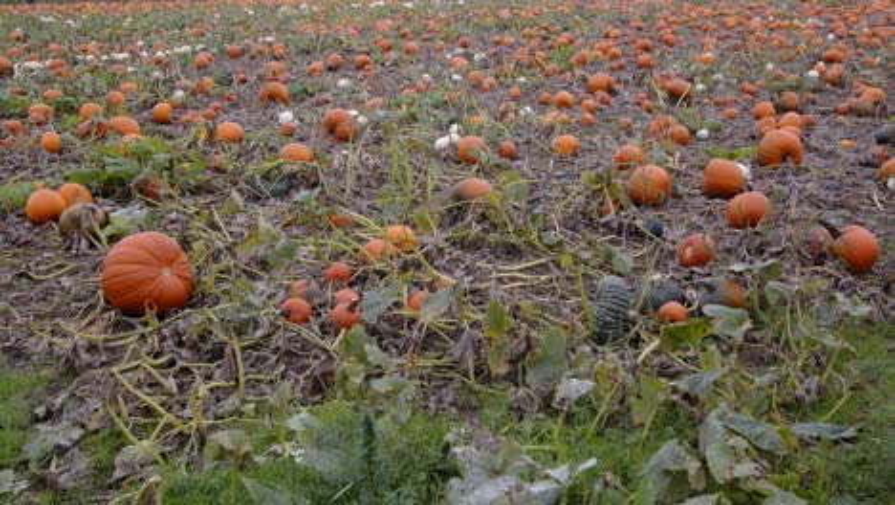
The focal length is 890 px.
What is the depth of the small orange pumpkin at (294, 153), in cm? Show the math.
Edges: (279, 151), (314, 153)
True size ≈ 20.2 cm
Size in pixels = √((314 - 279)² + (153 - 151)²) = 35 px
Depth = focal length × true size / size in pixels = 890 × 20.2 / 35 = 513.7 cm
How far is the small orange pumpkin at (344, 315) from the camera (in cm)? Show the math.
Edges: (330, 316), (362, 316)
True size ≈ 12.7 cm
Size in pixels = 362 - 330 = 32 px
Depth = focal length × true size / size in pixels = 890 × 12.7 / 32 = 353.2 cm
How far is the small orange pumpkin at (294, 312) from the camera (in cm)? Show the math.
Edges: (281, 310), (312, 310)
True size ≈ 12.9 cm
Size in pixels = 312 - 281 = 31 px
Depth = focal length × true size / size in pixels = 890 × 12.9 / 31 = 370.4 cm
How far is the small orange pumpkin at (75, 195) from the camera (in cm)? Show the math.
Edges: (58, 193), (91, 193)
True size ≈ 17.6 cm
Size in pixels = 91 - 58 = 33 px
Depth = focal length × true size / size in pixels = 890 × 17.6 / 33 = 474.7 cm
